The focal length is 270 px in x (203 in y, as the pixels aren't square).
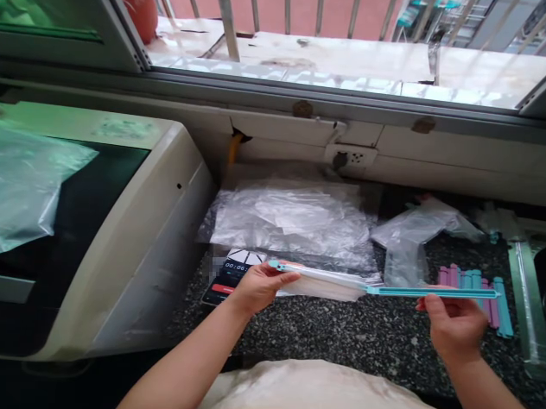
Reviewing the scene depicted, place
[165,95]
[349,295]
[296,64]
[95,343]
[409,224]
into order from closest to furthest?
[349,295] → [95,343] → [409,224] → [165,95] → [296,64]

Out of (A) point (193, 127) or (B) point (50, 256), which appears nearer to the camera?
(B) point (50, 256)

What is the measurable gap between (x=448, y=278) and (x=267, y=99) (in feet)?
2.01

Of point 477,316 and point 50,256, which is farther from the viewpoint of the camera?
point 50,256

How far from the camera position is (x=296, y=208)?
61.4cm

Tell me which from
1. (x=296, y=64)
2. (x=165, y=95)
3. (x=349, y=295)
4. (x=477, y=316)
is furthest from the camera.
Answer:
(x=296, y=64)

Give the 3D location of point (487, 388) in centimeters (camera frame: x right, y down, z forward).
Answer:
(23.1, 26.1, 23.2)

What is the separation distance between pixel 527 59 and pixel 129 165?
1.23m

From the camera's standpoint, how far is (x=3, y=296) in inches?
15.92

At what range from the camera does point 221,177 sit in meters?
0.77

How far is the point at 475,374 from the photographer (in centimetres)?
24.0

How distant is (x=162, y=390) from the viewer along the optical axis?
260 millimetres

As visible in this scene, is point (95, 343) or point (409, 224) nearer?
point (95, 343)

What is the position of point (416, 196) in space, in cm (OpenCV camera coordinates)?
(36.8, -2.5, 68.8)

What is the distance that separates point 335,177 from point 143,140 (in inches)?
16.89

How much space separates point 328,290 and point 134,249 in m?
0.35

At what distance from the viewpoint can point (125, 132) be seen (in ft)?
1.85

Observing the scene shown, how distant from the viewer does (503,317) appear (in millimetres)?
447

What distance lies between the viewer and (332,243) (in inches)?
22.69

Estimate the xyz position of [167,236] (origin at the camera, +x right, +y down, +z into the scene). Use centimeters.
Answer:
(-22.1, 9.2, 58.8)

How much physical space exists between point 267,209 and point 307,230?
0.11m

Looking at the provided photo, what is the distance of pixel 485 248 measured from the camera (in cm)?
57.9

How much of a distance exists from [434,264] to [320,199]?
1.044ft
